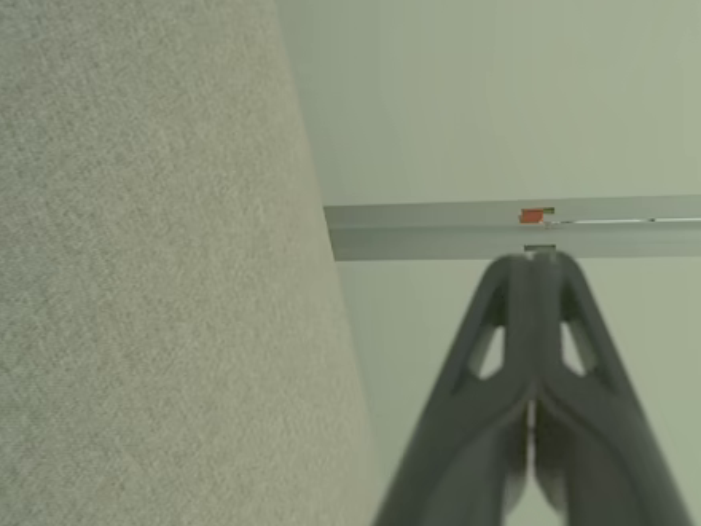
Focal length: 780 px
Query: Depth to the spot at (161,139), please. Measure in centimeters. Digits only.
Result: 30.1
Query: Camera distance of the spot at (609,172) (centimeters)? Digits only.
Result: 73.7
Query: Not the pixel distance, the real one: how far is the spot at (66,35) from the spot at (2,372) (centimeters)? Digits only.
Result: 10.1
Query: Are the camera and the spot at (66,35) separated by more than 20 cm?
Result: Yes.
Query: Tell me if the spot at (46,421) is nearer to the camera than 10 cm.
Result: No.
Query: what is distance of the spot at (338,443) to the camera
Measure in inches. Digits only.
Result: 19.8
